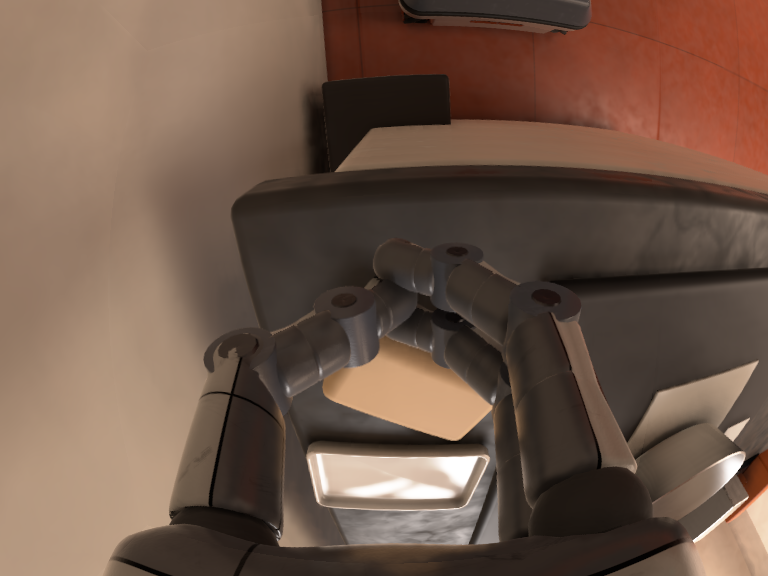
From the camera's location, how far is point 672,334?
0.17 metres

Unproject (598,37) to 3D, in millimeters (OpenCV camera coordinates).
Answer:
(660, -771, 742)

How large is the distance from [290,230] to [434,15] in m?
0.78

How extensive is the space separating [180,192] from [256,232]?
0.13 meters

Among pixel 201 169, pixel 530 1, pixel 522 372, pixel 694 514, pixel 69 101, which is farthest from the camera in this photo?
pixel 530 1

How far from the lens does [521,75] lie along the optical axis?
2.728 feet

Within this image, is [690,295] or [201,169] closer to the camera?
[690,295]

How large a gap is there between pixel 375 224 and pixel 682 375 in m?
0.25

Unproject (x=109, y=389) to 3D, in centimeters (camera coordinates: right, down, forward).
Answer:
(-15.1, 5.6, 14.6)

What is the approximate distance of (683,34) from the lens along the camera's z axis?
26.45 inches

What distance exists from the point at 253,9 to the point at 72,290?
0.41 meters

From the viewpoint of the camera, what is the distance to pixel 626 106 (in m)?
0.84

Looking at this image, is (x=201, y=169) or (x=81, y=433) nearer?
(x=81, y=433)

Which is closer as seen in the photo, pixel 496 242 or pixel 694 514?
pixel 496 242

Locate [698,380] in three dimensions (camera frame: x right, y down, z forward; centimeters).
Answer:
(24.5, 7.2, 18.9)

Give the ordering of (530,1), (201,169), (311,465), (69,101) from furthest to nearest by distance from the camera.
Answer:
(530,1) → (201,169) → (311,465) → (69,101)

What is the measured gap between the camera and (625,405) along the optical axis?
0.20 m

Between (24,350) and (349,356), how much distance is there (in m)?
0.14

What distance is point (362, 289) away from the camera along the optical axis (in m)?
0.11

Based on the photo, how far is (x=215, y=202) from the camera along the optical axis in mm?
287

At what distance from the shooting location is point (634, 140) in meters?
0.50

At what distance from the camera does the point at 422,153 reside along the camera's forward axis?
227mm

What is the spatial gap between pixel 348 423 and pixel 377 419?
0.77 inches
